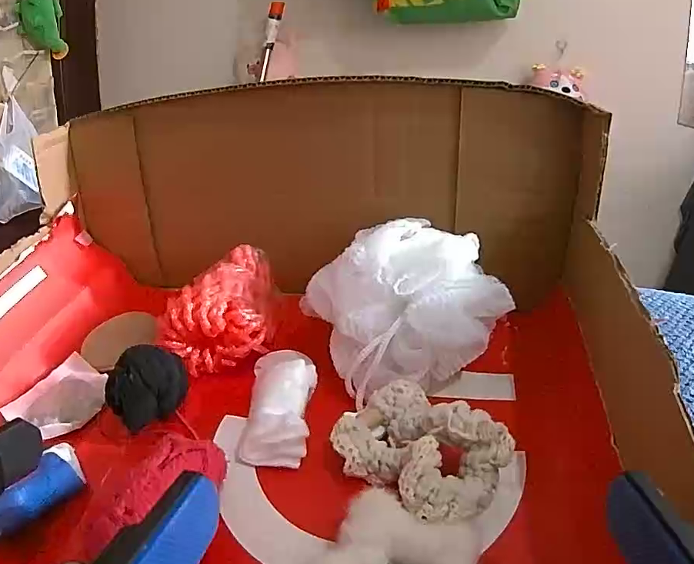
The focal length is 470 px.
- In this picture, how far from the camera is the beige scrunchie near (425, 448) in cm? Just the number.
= 15.8
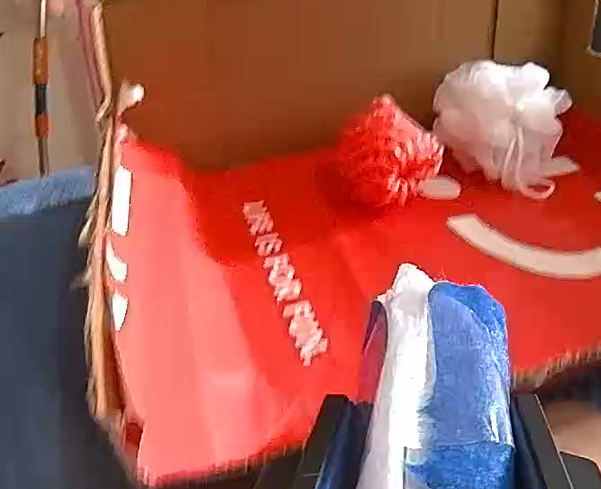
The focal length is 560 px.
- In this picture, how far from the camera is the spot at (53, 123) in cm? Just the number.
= 125.2
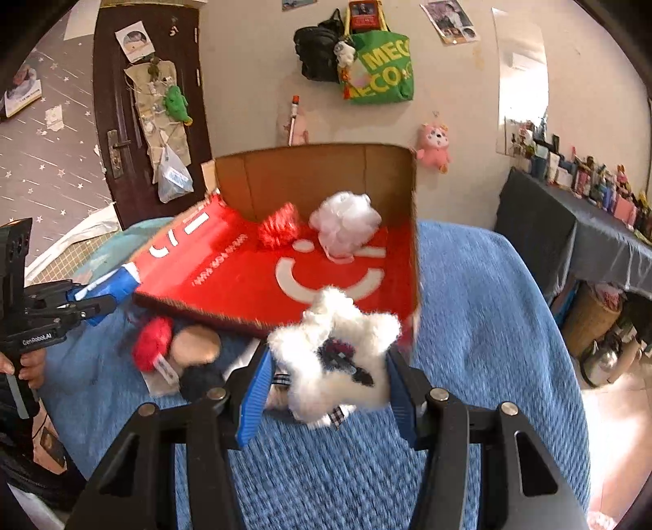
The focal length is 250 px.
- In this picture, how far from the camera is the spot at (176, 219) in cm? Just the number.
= 34.1
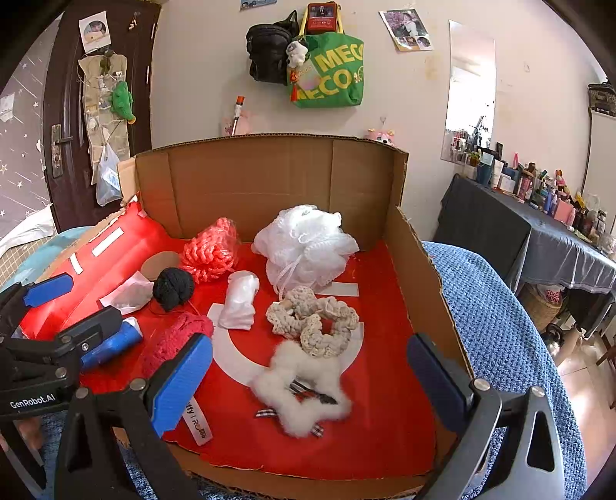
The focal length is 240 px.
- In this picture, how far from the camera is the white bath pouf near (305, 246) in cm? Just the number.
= 21.0
